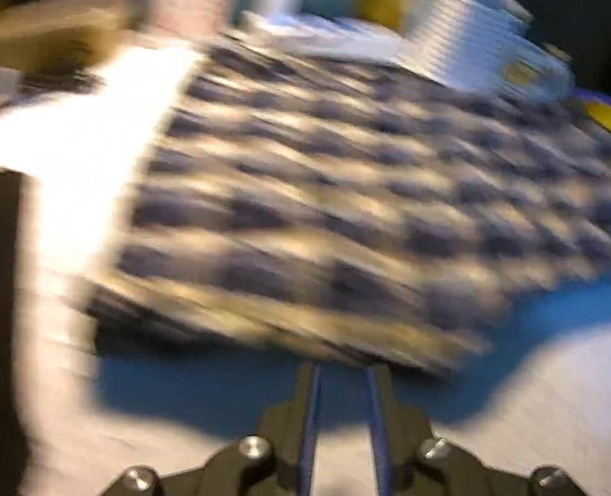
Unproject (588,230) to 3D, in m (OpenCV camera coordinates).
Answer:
(0.217, -0.019, 0.237)

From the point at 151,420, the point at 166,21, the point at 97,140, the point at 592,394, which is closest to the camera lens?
the point at 151,420

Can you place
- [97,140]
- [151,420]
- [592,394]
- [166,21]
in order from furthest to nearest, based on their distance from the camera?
[166,21] → [97,140] → [592,394] → [151,420]

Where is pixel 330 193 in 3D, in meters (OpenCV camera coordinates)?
(0.014, -0.032, 0.219)

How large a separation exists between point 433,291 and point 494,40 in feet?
1.175

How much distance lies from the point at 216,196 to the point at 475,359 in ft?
0.525

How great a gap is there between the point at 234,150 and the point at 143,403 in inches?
6.14

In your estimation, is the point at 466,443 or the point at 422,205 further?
the point at 422,205

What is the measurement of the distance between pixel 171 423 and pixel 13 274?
0.367 ft

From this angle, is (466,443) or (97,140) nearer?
(466,443)

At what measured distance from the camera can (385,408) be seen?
0.274 feet

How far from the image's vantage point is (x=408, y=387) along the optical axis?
161 millimetres

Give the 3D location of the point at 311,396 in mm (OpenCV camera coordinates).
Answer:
(1, 39, 94)

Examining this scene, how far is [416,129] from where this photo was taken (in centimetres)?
28.6

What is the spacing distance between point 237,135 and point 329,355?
0.156m

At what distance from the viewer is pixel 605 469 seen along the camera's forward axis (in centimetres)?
13.9

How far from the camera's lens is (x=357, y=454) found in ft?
0.453

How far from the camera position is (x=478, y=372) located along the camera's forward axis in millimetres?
171

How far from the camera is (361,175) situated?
236mm

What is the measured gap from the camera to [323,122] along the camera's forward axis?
0.882 ft

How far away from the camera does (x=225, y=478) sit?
0.063m

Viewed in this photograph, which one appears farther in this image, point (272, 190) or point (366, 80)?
point (366, 80)

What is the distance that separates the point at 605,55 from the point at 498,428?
1.131 m
